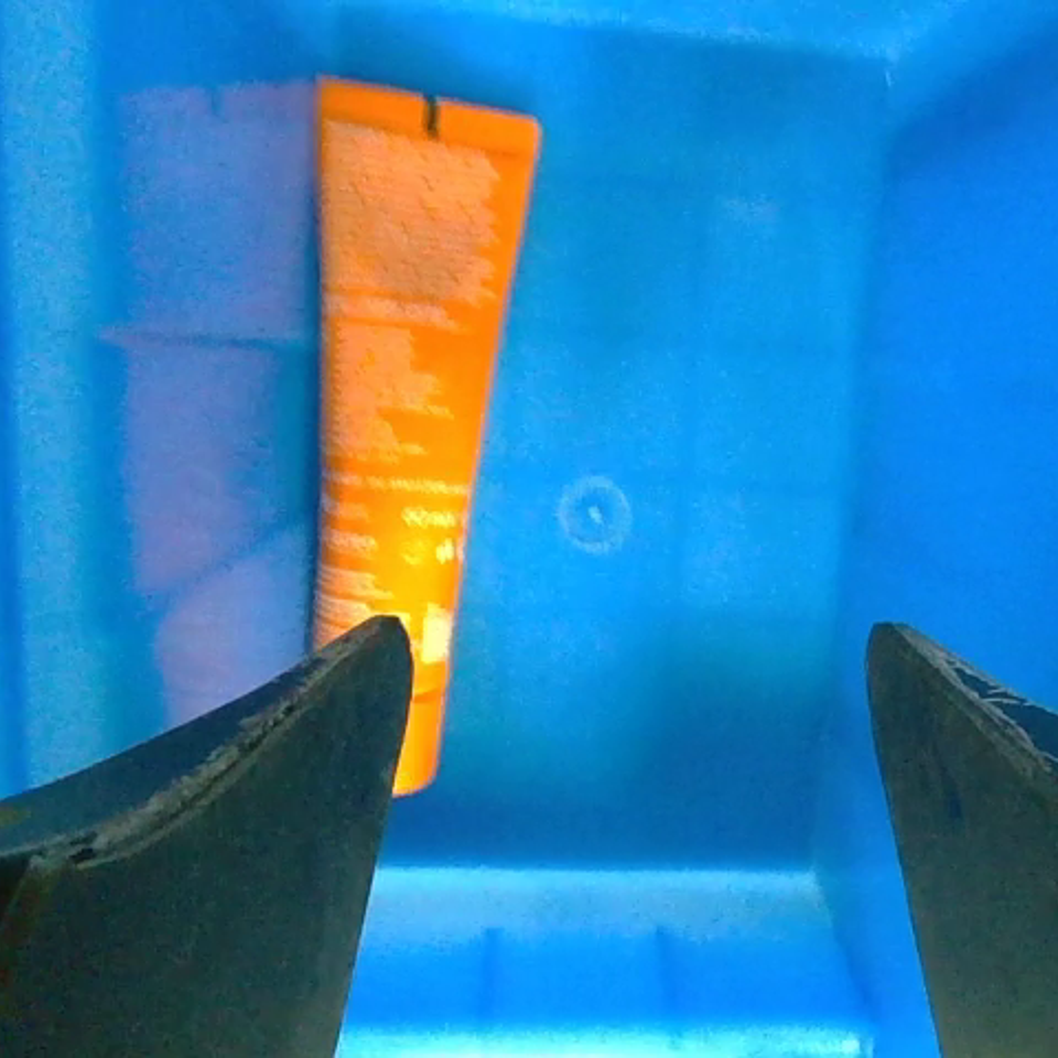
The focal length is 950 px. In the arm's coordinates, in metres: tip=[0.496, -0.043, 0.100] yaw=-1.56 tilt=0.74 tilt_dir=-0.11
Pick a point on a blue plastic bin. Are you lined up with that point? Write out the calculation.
Blue plastic bin: at (1039, 353)
Going straight down, the gripper lands at: (604, 562)
Error right in the picture ~ 0.068 m
Error up in the picture ~ 0.046 m
Picture right, in the arm's axes = (cos(yaw), sin(yaw)) = (cos(-1.56), sin(-1.56)) = (0.011, -1.000)
Picture up, in the arm's axes = (-sin(yaw), cos(yaw)) = (1.000, 0.011)
Move = error right * picture right + error up * picture up = 0.068 * (0.011, -1.000) + 0.046 * (1.000, 0.011) = (0.047, -0.067) m
New position = tip + move = (0.496, -0.043) + (0.047, -0.067) = (0.543, -0.110) m
Distance to move = sqrt(0.047**2 + (-0.067)**2) = 0.082 m
Lined up (within 0.02 m)? 0.082 >= 0.02, so no
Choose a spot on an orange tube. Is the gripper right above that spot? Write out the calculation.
Orange tube: at (428, 159)
Going straight down, the gripper lands at: (604, 562)
Error right in the picture ~ -0.036 m
Error up in the picture ~ 0.089 m
Picture right, in the arm's axes = (cos(yaw), sin(yaw)) = (cos(-1.56), sin(-1.56)) = (0.011, -1.000)
Picture up, in the arm's axes = (-sin(yaw), cos(yaw)) = (1.000, 0.011)
Move = error right * picture right + error up * picture up = -0.036 * (0.011, -1.000) + 0.089 * (1.000, 0.011) = (0.089, 0.037) m
New position = tip + move = (0.496, -0.043) + (0.089, 0.037) = (0.585, -0.006) m
Distance to move = sqrt(0.089**2 + 0.037**2) = 0.096 m
Lined up (within 0.02 m)? 0.096 >= 0.02, so no
